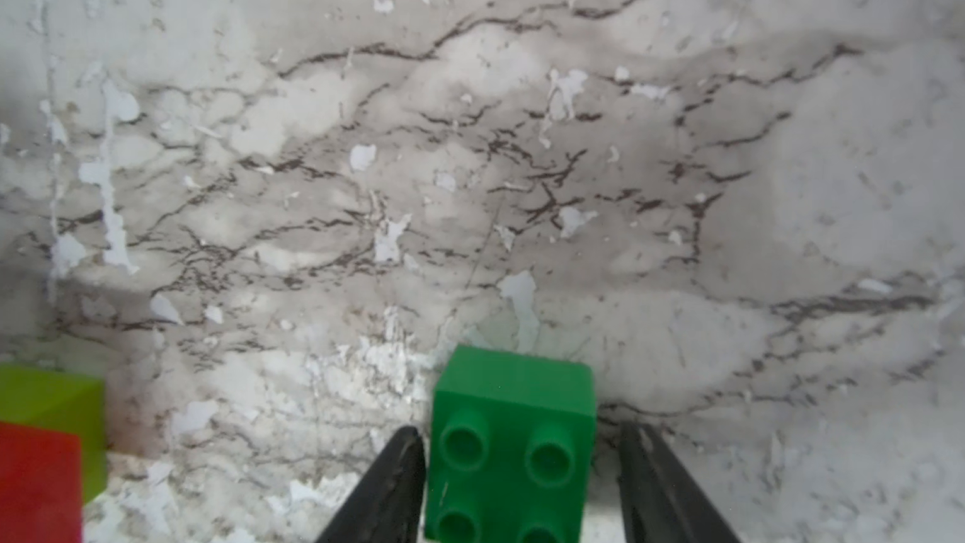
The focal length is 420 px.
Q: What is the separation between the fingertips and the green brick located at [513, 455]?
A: 1.5 centimeters
